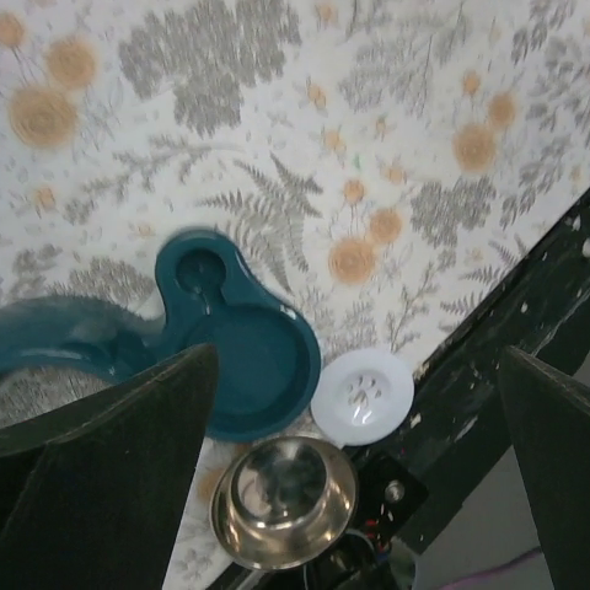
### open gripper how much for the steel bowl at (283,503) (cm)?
It measures about 12 cm.

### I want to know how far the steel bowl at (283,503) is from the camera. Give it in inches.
Looks like 16 in.

